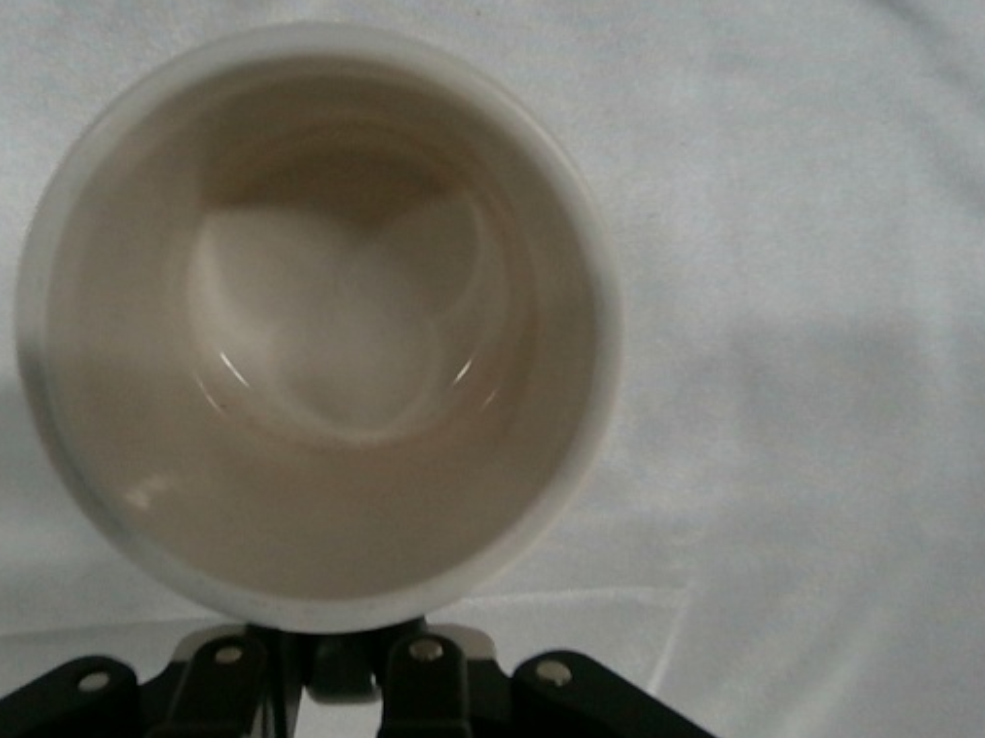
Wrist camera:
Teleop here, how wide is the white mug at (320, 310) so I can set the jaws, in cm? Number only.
12.5

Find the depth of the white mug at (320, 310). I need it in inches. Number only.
7.3

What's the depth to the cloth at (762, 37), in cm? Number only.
21.1

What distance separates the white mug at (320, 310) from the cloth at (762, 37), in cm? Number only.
14.6

